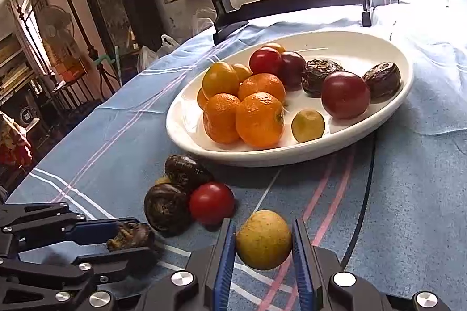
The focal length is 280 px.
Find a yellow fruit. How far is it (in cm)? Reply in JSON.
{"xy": [263, 239], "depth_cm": 11.4}
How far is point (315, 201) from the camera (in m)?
0.180
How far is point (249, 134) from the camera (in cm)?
21.3
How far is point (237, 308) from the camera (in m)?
0.135
